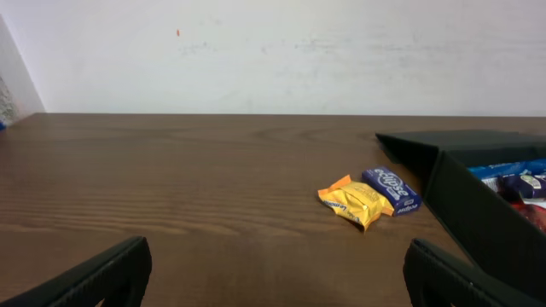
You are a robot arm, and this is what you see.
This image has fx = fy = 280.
Prompt: I need to know: is the spot at (x=157, y=41) over 30 cm from the camera?
Response: Yes

Prompt: Taking 14 cm as the threshold, is the spot at (x=45, y=217) beyond it from the camera?
Response: Yes

Prompt: Length of the straight line joining the spot at (x=400, y=61) and the spot at (x=45, y=217)? Use a full sentence.
Response: The distance of the spot at (x=400, y=61) from the spot at (x=45, y=217) is about 64.9 cm.

Prompt: How far does the camera sit from the spot at (x=400, y=61)? Use a full sentence.
Response: The camera sees the spot at (x=400, y=61) at a depth of 56.9 cm.

